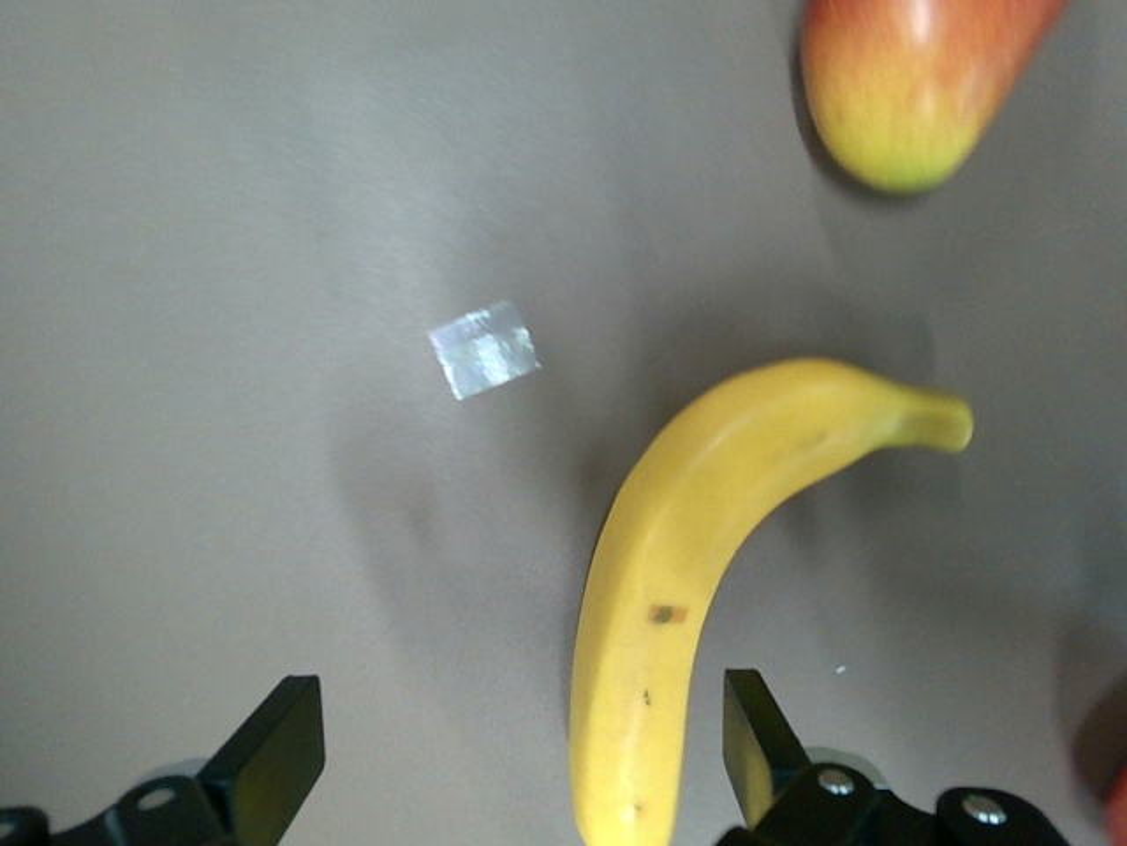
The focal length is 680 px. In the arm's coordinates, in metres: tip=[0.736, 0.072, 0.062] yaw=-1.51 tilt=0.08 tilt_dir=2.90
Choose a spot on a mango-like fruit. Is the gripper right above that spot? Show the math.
Mango-like fruit: at (909, 89)
Where the gripper would land: (543, 578)
Gap right in the image ≈ 0.099 m
Gap up in the image ≈ 0.143 m
Image right, in the arm's axes = (cos(yaw), sin(yaw)) = (cos(-1.51), sin(-1.51)) = (0.061, -0.998)
Image up, in the arm's axes = (-sin(yaw), cos(yaw)) = (0.998, 0.061)
Move = gap right * image right + gap up * image up = 0.099 * (0.061, -0.998) + 0.143 * (0.998, 0.061) = (0.149, -0.090) m
New position = tip + move = (0.736, 0.072) + (0.149, -0.090) = (0.885, -0.018) m
Length of the move = sqrt(0.149^2 + (-0.090)^2) = 0.174 m
Lined up (within 0.02 m)? 0.174 >= 0.02, so no
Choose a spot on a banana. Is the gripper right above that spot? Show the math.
Banana: at (705, 584)
Where the gripper would land: (543, 578)
Gap right in the image ≈ 0.049 m
Gap up in the image ≈ 0.012 m
Image right, in the arm's axes = (cos(yaw), sin(yaw)) = (cos(-1.51), sin(-1.51)) = (0.061, -0.998)
Image up, in the arm's axes = (-sin(yaw), cos(yaw)) = (0.998, 0.061)
Move = gap right * image right + gap up * image up = 0.049 * (0.061, -0.998) + 0.012 * (0.998, 0.061) = (0.015, -0.048) m
New position = tip + move = (0.736, 0.072) + (0.015, -0.048) = (0.751, 0.024) m
Length of the move = sqrt(0.015^2 + (-0.048)^2) = 0.050 m
Lined up (within 0.02 m)? 0.050 >= 0.02, so no
